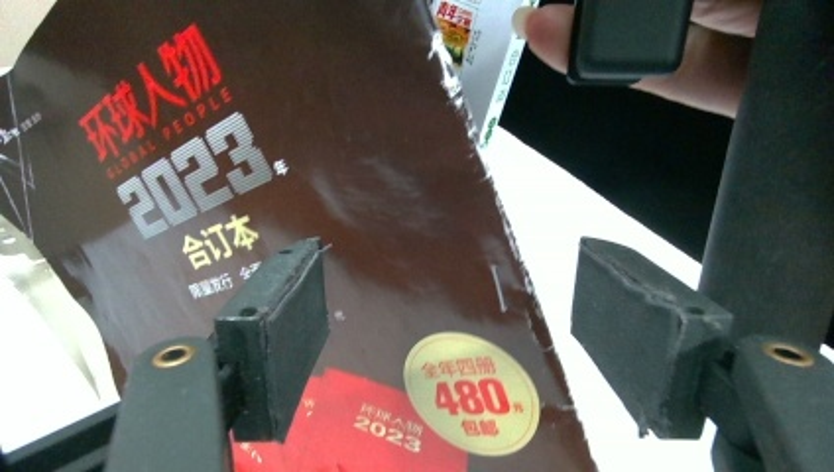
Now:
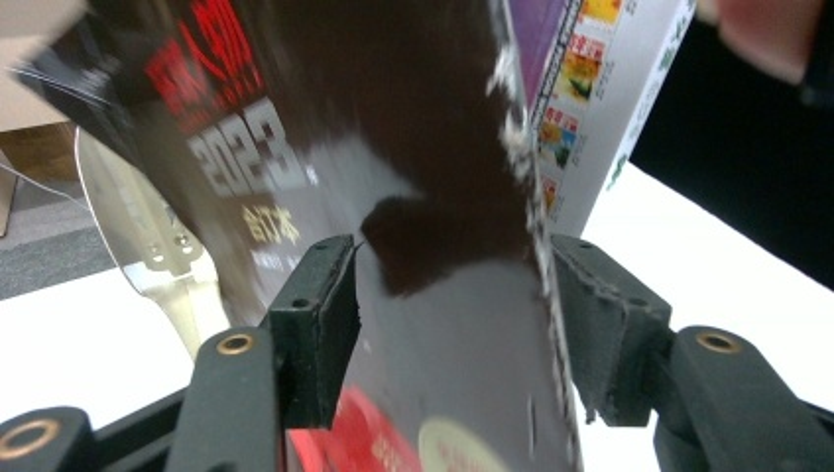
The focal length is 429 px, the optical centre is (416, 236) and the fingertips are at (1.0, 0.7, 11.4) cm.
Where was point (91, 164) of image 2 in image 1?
out of view
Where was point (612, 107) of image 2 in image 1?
[481, 73]
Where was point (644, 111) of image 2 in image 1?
[507, 76]
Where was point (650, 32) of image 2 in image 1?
[508, 4]
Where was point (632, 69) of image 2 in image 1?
[495, 36]
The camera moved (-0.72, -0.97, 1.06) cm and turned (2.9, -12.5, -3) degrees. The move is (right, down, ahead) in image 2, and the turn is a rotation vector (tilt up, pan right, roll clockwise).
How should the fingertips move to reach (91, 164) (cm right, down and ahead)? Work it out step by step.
In image 1: out of view, so can't triangulate
Depth by eye ≈ 17.7 cm
Right of the camera ≈ -13.6 cm
Down from the camera ≈ -3.0 cm
Offset = (right, down, depth) - fingertips = (-13.6, -3.0, 17.7) - (1.0, 0.7, 11.4) = (-14.6, -3.7, 6.3) cm
Between the fingers? no
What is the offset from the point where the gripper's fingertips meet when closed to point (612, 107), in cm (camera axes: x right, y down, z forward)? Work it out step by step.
In image 1: (481, 73)
Lens distortion: small
With the camera's turn undone = (481, 73) rotated by (-2.9, 12.5, 3) degrees = (588, 95)
Shift in x = 588 - 612 = -24 px
Pixels from centre = 588 - 416 = 172 px
Depth = (focal length · move right - pixels from centre · move ahead) / shift = (429 · (-0.72) - 172 · 1.06) / (-24) = (-308.88 - 182.32) / (-24) = -491.2 / (-24) = 20.5 cm
Right of the camera = (x - centre x) · depth / focal length = (612 - 416) · 20.5 / 429 = 9.4 cm
Down from the camera = (y - centre y) · depth / focal length = (107 - 236) · 20.5 / 429 = -6.2 cm
Offset = (right, down, depth) - fingertips = (9.4, -6.2, 20.5) - (1.0, 0.7, 11.4) = (8.4, -6.9, 9.1) cm
Between the fingers? no
